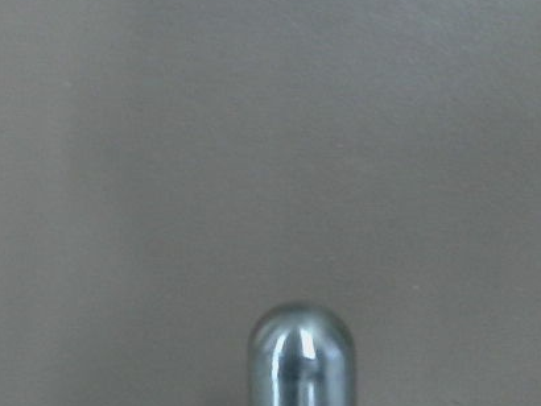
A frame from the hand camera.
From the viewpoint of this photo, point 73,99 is 0.254 m away.
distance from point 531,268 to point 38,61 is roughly 0.218 m
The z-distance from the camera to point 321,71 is 0.247 m.
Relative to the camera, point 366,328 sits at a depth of 0.246 m.
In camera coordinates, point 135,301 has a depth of 0.252 m.
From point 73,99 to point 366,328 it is 0.154 m.
